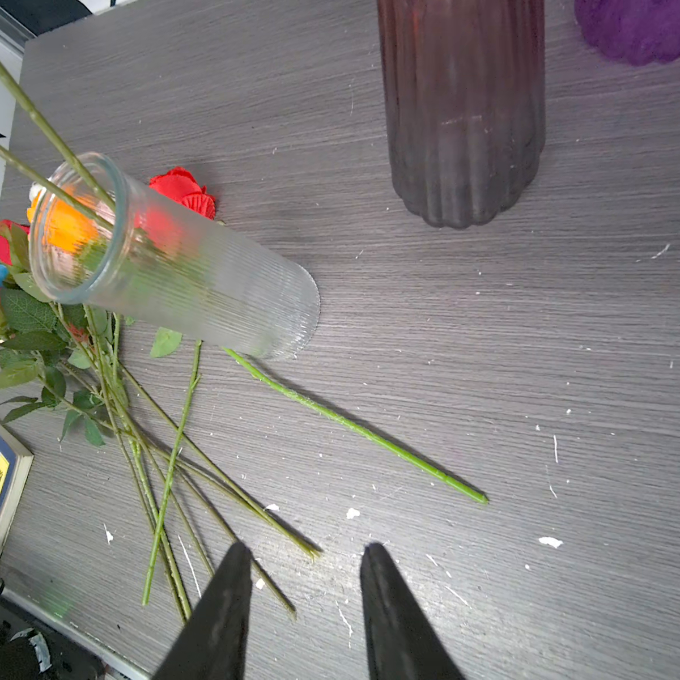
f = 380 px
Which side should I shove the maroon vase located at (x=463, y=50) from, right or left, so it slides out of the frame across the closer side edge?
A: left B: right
A
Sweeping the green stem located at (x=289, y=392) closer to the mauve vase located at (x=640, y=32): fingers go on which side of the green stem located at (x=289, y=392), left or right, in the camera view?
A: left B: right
A
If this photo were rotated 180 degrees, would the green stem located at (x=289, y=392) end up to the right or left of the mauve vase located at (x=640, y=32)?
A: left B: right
B
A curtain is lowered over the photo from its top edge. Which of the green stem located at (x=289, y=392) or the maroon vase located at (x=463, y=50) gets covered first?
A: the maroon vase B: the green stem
A
